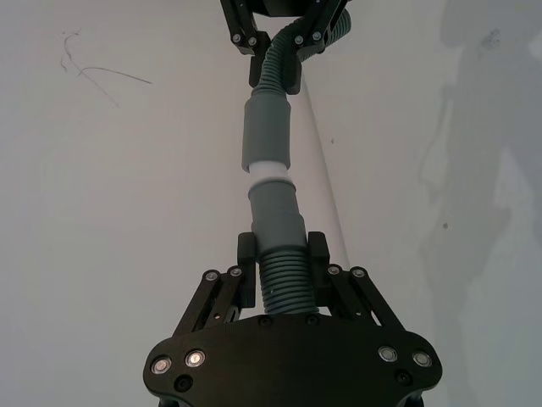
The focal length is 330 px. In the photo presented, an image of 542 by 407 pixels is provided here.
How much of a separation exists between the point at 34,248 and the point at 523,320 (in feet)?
1.625

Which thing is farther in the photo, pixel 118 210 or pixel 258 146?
pixel 118 210

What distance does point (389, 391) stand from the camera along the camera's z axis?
8.6 cm

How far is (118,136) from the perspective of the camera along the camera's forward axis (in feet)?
1.575

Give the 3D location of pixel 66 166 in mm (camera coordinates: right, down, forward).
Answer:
(-273, -51, 442)

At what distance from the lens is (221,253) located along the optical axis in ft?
1.564

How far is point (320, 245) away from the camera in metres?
0.155

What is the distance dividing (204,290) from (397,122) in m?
0.346

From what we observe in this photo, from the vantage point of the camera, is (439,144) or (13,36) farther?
(13,36)

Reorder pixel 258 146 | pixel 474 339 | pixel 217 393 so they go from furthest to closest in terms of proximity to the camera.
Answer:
1. pixel 474 339
2. pixel 258 146
3. pixel 217 393

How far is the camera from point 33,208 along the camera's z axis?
0.414 meters

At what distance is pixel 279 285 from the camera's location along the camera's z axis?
0.487ft

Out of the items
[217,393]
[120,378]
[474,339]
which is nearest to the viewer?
[217,393]

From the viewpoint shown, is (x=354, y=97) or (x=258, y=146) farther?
(x=354, y=97)

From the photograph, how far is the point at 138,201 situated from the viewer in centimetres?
46.3

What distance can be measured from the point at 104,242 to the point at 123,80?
0.254 meters

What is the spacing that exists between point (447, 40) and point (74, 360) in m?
0.545

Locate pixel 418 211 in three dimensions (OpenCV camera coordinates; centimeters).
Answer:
(15.2, 0.7, 33.9)

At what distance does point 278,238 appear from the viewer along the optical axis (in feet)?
0.517

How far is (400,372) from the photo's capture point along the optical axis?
91mm

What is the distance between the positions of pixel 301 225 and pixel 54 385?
38.3 cm

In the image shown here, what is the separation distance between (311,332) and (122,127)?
1.540ft

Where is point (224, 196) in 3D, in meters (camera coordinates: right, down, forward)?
(-0.070, -0.013, 0.518)
